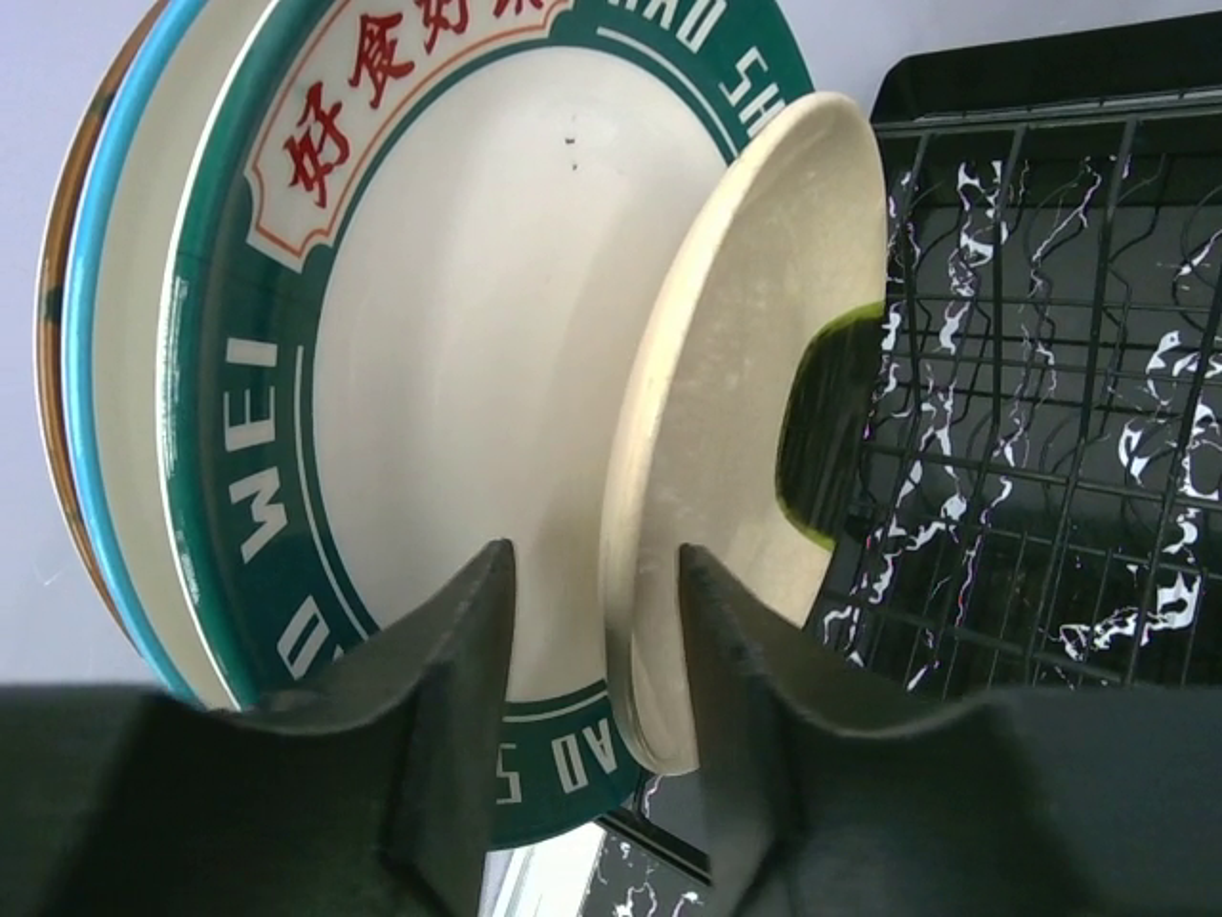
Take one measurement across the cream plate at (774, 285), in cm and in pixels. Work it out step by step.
Actual size ≈ 14.9 cm
Edges: (653, 769), (824, 95)
Size in pixels = √((824 − 653)² + (769 − 95)²) = 695 px
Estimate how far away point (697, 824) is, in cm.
42.5
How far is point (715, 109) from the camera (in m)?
0.184
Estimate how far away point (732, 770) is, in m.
0.088
